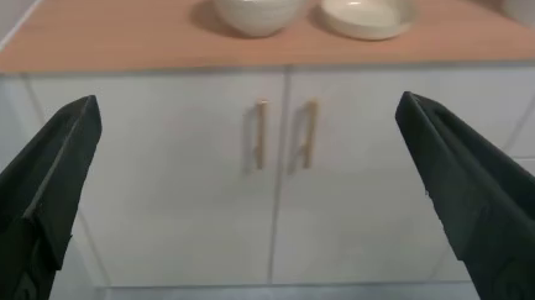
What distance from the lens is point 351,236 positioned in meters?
0.90

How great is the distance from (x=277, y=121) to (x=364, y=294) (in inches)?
27.13

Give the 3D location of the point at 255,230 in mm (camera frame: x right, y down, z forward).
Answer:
(-30, 170, 866)

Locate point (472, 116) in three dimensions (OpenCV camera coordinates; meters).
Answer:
(0.326, -0.055, 0.677)

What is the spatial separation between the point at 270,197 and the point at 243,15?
14.91 inches

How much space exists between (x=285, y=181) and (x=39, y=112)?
17.33 inches

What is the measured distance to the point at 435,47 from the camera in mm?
607

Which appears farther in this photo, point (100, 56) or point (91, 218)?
point (91, 218)

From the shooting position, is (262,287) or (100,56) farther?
(262,287)

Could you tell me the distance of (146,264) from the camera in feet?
3.06

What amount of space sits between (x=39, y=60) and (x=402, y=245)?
812mm

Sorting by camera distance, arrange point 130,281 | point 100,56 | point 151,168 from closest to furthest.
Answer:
point 100,56 → point 151,168 → point 130,281

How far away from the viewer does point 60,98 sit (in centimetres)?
57.7

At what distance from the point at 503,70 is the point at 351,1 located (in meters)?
0.25

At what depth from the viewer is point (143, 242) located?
86.7cm

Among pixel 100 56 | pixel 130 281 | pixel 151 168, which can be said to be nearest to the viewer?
pixel 100 56

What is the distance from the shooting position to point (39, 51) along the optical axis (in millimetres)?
517

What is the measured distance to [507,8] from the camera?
0.68 meters

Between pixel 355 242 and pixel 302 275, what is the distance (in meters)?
0.18

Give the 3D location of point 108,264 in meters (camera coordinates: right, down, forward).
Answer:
(-0.377, 0.271, 0.917)

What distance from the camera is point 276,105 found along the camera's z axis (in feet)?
2.05

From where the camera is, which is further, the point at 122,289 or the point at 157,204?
the point at 122,289

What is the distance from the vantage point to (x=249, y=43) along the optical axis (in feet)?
1.89
